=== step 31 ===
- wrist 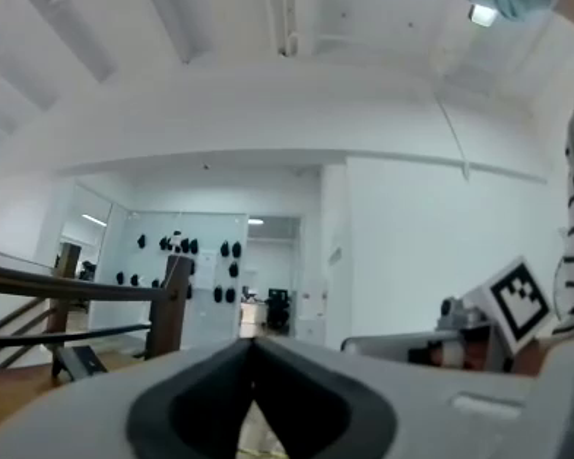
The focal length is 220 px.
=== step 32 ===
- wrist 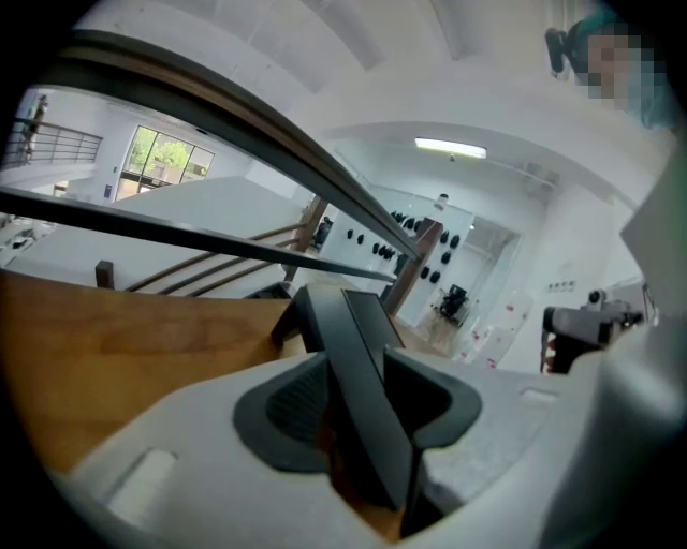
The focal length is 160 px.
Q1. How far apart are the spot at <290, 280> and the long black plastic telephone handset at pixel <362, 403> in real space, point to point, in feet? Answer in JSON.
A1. {"answer_ft": 7.0}

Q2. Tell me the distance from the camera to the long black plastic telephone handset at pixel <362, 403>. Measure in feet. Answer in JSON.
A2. {"answer_ft": 0.3}

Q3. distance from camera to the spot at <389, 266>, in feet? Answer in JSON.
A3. {"answer_ft": 11.1}

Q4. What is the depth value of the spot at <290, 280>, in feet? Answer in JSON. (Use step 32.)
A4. {"answer_ft": 6.8}

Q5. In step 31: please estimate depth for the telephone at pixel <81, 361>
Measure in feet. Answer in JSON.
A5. {"answer_ft": 1.3}

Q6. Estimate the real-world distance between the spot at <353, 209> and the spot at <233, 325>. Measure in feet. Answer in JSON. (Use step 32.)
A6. {"answer_ft": 1.3}

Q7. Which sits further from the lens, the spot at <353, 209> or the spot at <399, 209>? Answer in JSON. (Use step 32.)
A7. {"answer": "spot at <399, 209>"}

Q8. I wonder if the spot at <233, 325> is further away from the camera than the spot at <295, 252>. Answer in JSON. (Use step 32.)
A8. {"answer": false}

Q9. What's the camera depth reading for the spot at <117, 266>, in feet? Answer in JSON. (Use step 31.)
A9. {"answer_ft": 11.4}

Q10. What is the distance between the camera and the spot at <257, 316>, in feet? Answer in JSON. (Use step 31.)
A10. {"answer_ft": 19.4}

